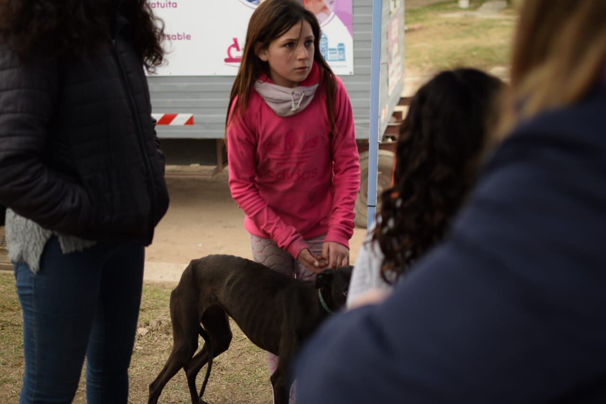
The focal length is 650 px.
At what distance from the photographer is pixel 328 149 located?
124 inches

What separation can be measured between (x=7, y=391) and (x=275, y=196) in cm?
212

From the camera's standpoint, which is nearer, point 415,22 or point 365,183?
point 365,183

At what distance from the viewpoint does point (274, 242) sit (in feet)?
10.7

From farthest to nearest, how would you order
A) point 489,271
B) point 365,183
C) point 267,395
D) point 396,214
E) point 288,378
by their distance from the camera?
point 365,183 → point 267,395 → point 288,378 → point 396,214 → point 489,271

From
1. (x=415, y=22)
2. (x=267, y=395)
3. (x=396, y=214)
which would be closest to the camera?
(x=396, y=214)

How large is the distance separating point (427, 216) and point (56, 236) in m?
1.34

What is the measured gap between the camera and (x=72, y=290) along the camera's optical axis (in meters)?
2.12

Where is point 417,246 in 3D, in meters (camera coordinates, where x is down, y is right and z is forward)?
(0.09, 0.22, 1.27)

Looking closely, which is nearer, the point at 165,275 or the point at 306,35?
the point at 306,35

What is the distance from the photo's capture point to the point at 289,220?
3178mm

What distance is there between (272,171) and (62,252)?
1.21 m

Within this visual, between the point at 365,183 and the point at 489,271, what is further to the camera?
the point at 365,183

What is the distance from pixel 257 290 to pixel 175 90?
466cm

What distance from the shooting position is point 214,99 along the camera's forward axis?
288 inches

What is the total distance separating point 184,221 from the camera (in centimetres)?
768

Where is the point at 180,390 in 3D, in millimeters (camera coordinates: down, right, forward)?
(1133, -739, 3928)

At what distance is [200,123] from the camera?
7449mm

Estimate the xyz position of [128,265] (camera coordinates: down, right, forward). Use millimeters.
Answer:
(231, -636, 2381)

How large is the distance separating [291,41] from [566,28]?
236cm

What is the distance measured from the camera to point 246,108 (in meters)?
3.02

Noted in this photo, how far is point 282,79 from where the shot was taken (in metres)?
3.08

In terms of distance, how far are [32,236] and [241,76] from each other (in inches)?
52.6
